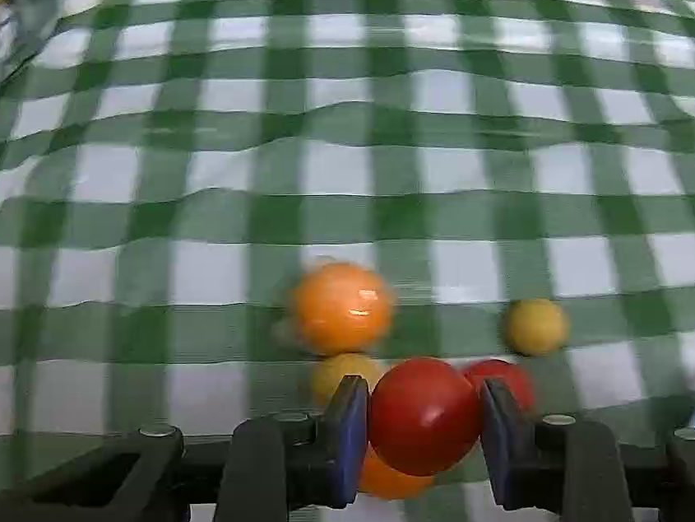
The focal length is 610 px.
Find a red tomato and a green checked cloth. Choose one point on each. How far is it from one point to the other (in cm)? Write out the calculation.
Red tomato: at (423, 423), depth ≈ 13.7 cm
Green checked cloth: at (688, 18), depth ≈ 44.0 cm
Offset in the image plane ≈ 30.7 cm
Depth offset = 44.0 - 13.7 = 30.3 cm
Distance = sqrt(offset in the image plane^2 + depth offset^2) = sqrt(30.7^2 + 30.3^2) = 43.1 cm
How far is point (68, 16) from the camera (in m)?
0.35
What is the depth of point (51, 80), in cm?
31.7
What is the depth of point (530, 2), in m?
0.41
